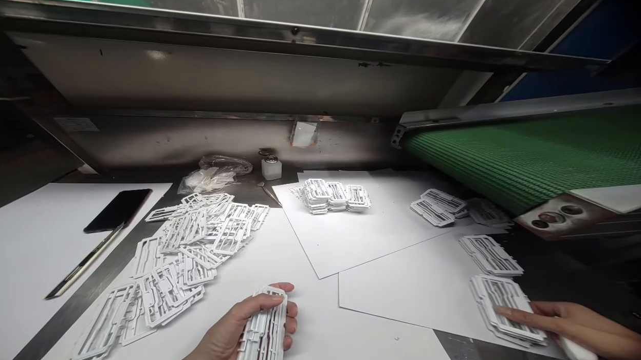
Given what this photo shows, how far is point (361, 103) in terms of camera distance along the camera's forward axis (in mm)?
534

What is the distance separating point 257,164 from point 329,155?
247 mm

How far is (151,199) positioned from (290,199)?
1.211ft

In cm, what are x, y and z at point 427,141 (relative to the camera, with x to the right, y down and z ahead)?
(23.5, -11.6, 40.6)

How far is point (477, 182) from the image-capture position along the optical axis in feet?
1.041

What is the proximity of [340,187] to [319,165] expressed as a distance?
175mm

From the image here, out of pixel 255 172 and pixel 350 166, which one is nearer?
pixel 255 172

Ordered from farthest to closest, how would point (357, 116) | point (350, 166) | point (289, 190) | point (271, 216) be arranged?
point (350, 166) > point (357, 116) > point (289, 190) > point (271, 216)

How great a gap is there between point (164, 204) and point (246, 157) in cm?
27.3

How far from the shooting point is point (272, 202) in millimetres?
427

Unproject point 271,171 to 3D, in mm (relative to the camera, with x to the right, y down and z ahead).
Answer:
(-155, -33, 490)

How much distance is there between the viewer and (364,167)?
2.132ft

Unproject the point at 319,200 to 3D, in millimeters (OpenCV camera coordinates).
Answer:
(-4, 67, 398)

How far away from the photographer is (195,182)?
39.2cm

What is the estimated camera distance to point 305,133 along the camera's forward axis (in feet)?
1.395

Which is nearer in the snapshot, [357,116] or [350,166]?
[357,116]

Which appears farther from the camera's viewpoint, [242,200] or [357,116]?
[357,116]

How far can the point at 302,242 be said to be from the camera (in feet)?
1.123

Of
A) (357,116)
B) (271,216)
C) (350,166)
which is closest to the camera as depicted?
(271,216)

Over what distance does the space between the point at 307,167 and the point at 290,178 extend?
0.302 feet

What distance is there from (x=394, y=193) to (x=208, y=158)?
23.42 inches

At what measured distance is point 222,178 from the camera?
42.5cm

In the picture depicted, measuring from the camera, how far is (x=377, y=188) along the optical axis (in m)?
0.562
